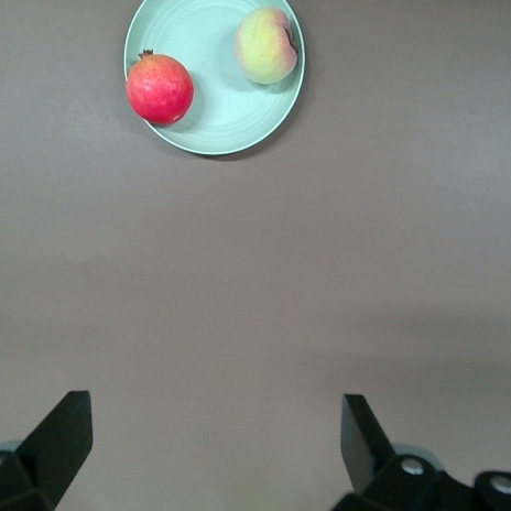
Find the offset of the red fruit located at (x=159, y=84) from the fingertip point, expressed in the gripper frame. A rough figure will do.
Answer: 9 cm left, 21 cm up, 35 cm forward.
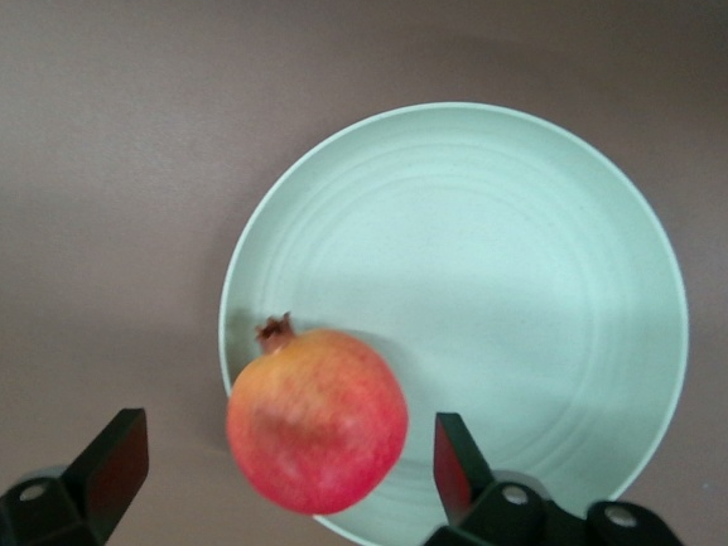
Find the offset of the mint green plate located at (x=463, y=236) from the fingertip point, expressed in the gripper frame. A rough figure will do.
Answer: 8 cm right, 5 cm up, 10 cm forward.
